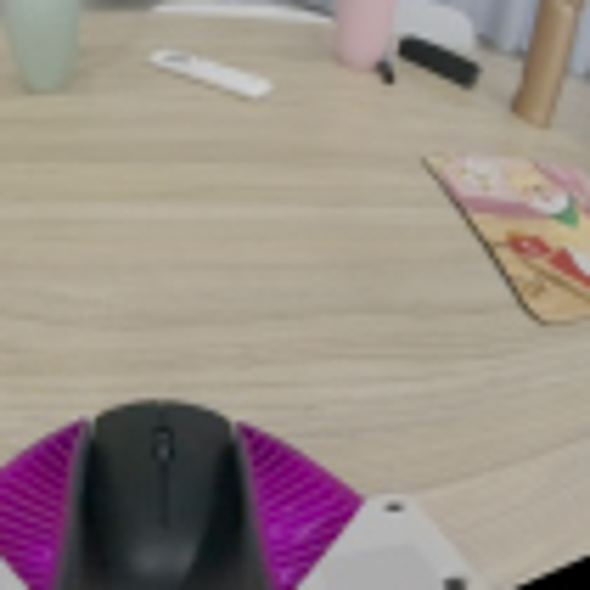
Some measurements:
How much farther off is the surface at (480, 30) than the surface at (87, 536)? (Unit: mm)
1099 millimeters
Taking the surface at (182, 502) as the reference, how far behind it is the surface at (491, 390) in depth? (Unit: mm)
138 millimeters
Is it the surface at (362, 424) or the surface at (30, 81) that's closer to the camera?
the surface at (362, 424)
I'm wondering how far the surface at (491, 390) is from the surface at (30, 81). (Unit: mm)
451 millimeters
